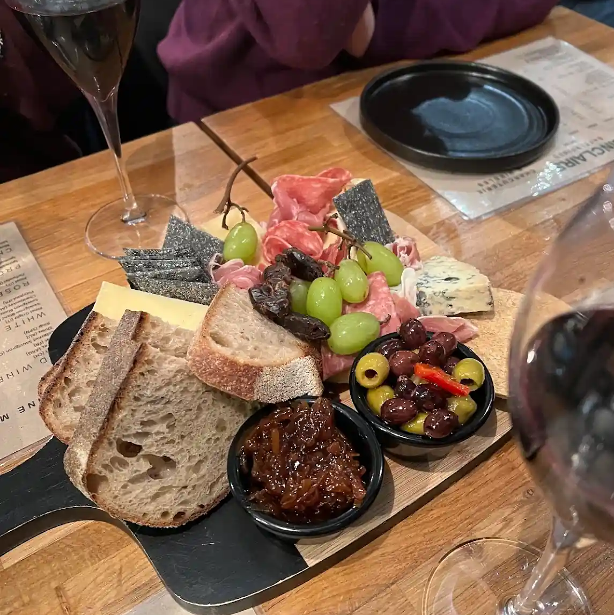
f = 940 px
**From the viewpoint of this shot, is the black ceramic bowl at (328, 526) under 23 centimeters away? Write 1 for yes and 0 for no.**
0

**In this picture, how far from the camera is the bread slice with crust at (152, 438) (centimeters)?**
Approximately 51.5 centimeters.

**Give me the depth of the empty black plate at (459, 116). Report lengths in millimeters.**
That's 787 millimeters.

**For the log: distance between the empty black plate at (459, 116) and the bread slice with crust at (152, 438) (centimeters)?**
That's roughly 41.6 centimeters.

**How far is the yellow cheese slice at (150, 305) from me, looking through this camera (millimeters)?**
Maybe 563 millimeters.

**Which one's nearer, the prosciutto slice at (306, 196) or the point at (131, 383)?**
Going with the point at (131, 383).

